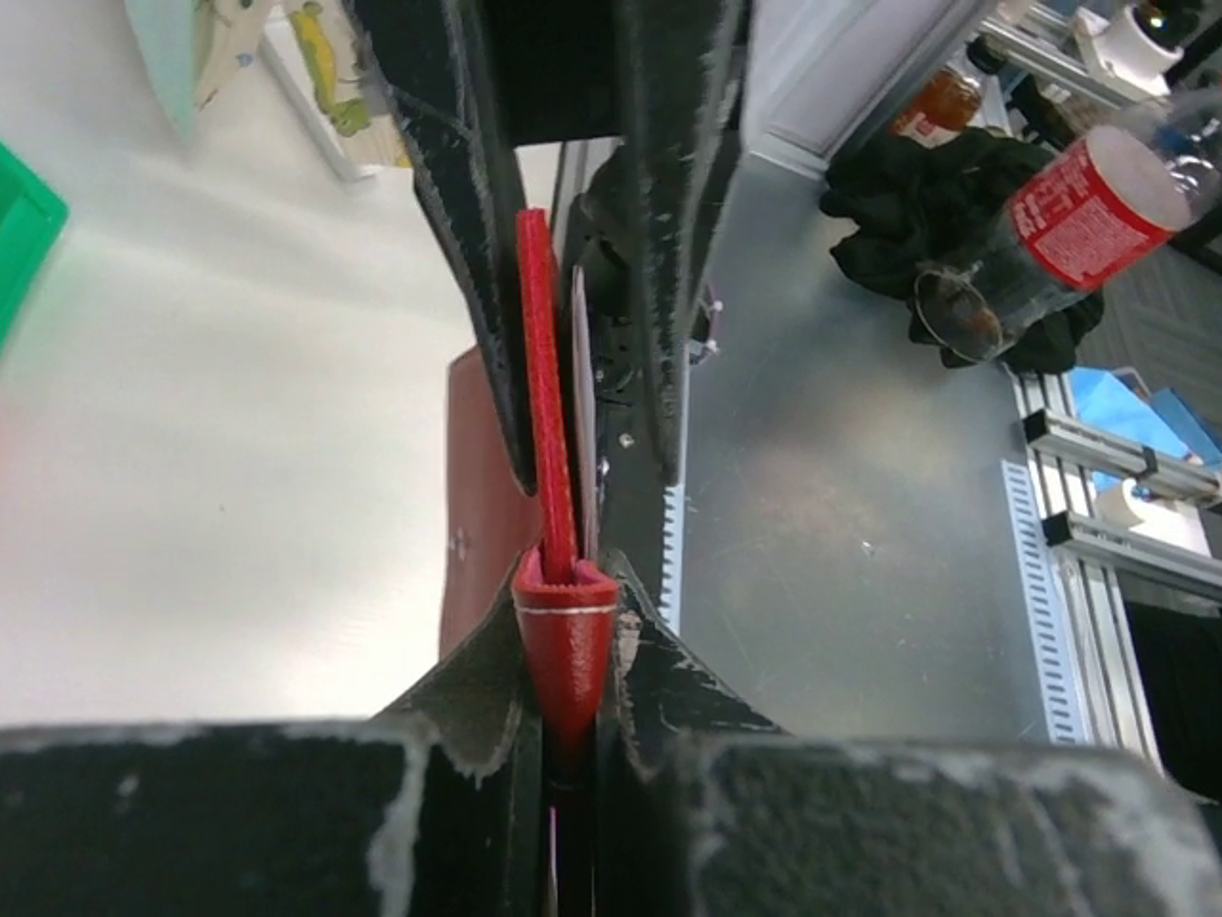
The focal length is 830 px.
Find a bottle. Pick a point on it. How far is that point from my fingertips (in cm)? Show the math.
Where the fingertips would meet: pixel (573, 564), depth ≈ 14.9 cm
Bottle: pixel (1129, 186), depth ≈ 62.1 cm
Forward = object depth − fingertip depth = 62.1 − 14.9 = 47.2 cm
Right of the fingertips ≈ 41.6 cm
Down from the fingertips ≈ -22.7 cm
Total distance = √(forward² + right² + down²) = √(47.2² + 41.6² + (-22.7)²) = 66.9 cm
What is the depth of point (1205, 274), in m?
3.15
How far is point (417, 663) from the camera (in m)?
0.49
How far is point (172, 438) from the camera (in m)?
0.49
